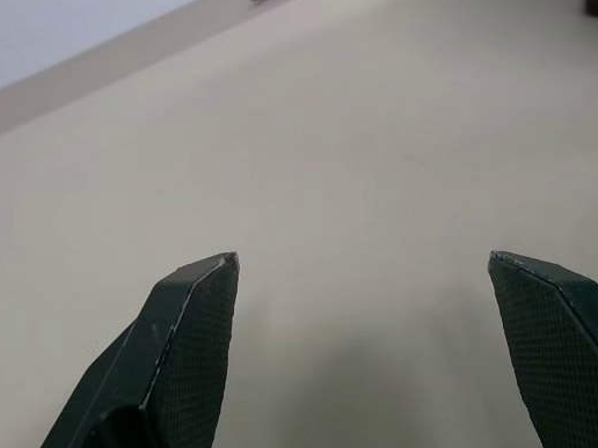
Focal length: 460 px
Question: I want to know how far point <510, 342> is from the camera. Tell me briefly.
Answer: Seen from the camera, point <510, 342> lies at a depth of 3.5 inches.

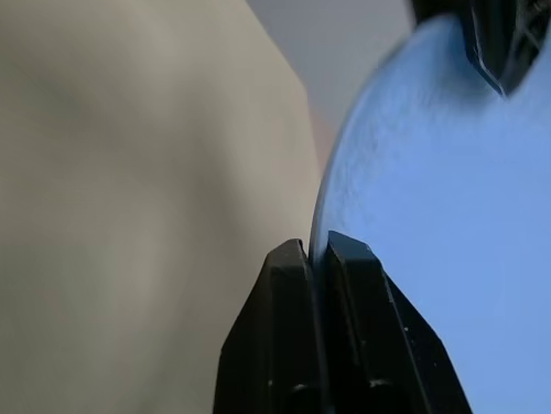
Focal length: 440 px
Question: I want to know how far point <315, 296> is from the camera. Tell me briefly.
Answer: Seen from the camera, point <315, 296> lies at a depth of 2.8 inches.

